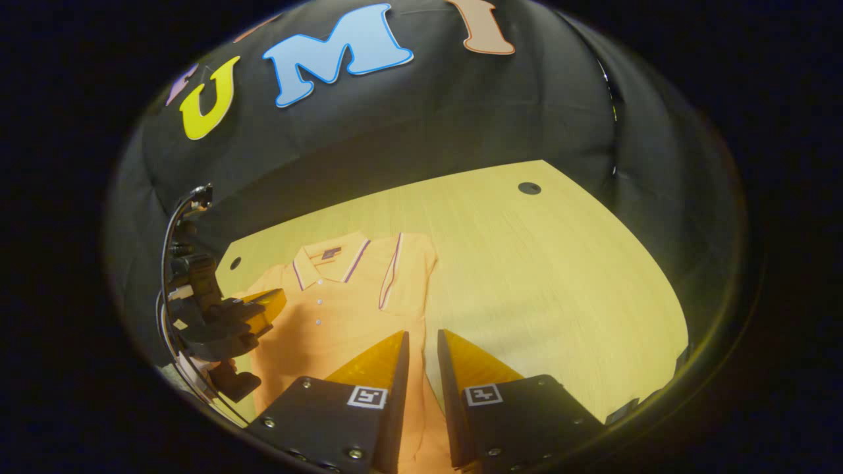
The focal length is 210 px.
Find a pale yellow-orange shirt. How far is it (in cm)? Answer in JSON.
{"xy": [352, 280], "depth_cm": 35.9}
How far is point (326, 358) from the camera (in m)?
0.25
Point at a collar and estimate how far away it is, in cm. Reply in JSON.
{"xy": [352, 242], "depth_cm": 43.9}
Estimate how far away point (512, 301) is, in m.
0.27
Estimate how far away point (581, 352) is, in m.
0.18
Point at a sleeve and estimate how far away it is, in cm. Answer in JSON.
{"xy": [402, 290], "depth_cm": 31.3}
